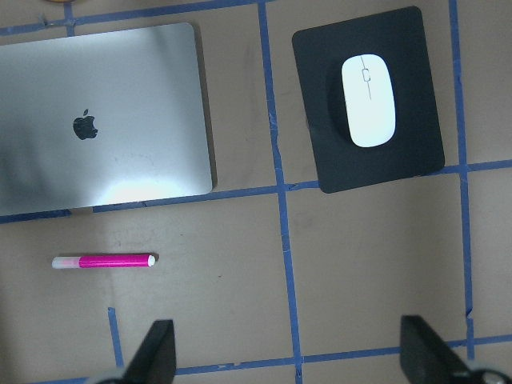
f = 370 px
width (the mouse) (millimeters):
57
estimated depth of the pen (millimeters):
491
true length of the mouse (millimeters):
113
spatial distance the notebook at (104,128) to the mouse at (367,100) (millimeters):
334
